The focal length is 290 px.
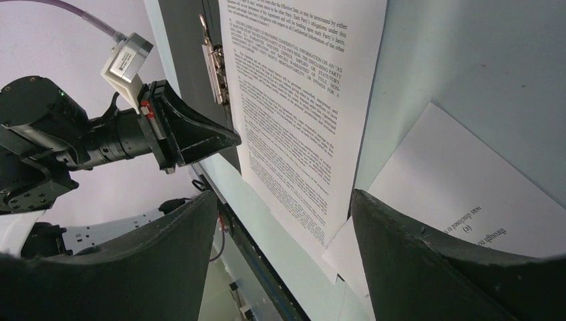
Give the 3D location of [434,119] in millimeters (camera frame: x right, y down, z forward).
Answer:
(74, -21, 142)

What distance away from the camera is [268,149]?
33.1cm

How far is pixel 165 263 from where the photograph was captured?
84 millimetres

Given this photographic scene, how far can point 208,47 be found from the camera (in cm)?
33.7

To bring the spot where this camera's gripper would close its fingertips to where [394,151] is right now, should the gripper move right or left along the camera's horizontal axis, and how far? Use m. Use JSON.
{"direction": "right", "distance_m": 0.066}

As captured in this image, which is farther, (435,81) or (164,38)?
(164,38)

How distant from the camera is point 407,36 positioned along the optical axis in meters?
0.14

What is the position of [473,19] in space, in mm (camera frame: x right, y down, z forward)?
(74, -56, 111)

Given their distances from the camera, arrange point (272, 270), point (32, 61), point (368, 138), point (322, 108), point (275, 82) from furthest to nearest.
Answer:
point (32, 61)
point (272, 270)
point (275, 82)
point (322, 108)
point (368, 138)

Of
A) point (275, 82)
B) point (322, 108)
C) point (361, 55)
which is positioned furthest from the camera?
point (275, 82)

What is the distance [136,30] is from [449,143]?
79.1 cm

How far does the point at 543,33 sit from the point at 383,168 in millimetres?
102

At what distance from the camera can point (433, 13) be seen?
0.12 m

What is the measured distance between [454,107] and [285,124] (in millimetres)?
162

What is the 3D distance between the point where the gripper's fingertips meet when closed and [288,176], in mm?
163

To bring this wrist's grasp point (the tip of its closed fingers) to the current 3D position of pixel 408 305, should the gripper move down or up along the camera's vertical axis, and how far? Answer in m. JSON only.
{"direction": "down", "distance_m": 0.025}

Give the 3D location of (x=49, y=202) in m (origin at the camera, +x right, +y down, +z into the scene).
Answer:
(-0.287, 0.050, 0.345)

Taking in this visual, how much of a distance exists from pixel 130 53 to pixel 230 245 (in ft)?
2.04

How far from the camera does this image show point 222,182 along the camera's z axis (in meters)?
0.62

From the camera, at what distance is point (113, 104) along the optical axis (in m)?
0.35

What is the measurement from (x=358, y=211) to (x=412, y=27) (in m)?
0.09

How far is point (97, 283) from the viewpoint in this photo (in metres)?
0.05

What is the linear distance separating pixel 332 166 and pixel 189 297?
15.4cm

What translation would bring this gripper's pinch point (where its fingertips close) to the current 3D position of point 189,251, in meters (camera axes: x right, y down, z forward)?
(-0.034, 0.016, -0.045)

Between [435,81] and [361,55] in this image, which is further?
[361,55]

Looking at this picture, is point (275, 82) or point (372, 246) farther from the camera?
point (275, 82)

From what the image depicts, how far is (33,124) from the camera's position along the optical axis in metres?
0.26
